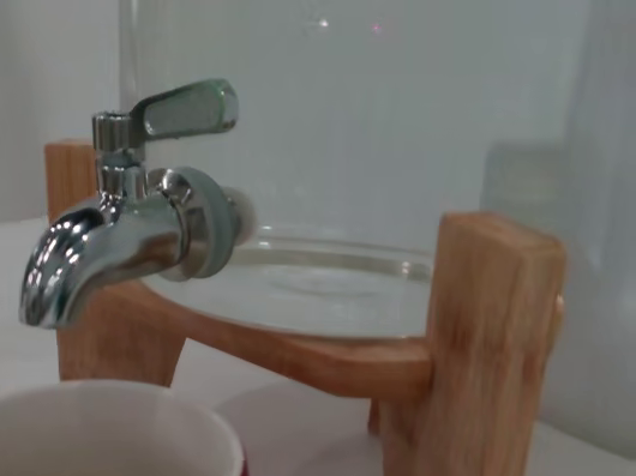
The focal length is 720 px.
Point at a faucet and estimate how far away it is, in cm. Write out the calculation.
Location: (168, 222)
Opposite edges: (98, 113), (149, 274)
Size in the image = √((149 - 98)² + (274 - 113)²) = 169 px
Actual size ≈ 4.5 cm
Depth = focal length · actual size / size in the image = 720 · 4.5 / 169 = 19.2 cm
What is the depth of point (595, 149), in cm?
34.3
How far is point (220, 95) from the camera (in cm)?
15.5
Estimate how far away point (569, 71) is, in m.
0.340
